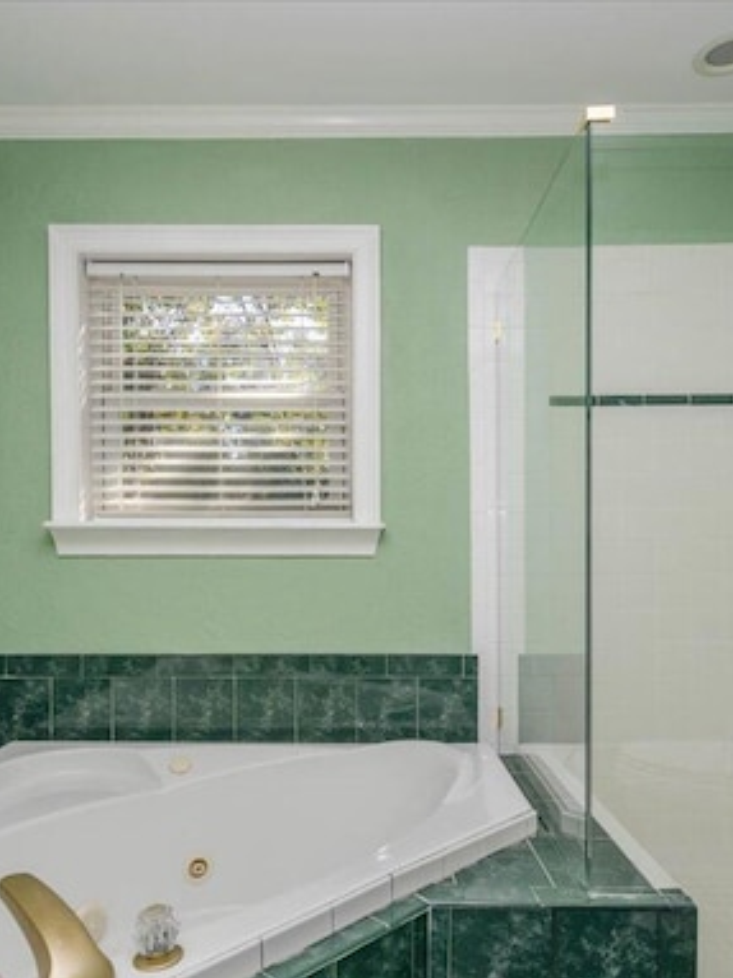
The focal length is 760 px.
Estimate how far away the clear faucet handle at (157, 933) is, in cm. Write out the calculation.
Edges: (157, 903), (157, 971)
Actual size ≈ 9.7 cm
Size in pixels = 971 - 903 = 68 px
Distance = focal length × actual size / size in pixels = 760 × 9.7 / 68 = 108.4 cm
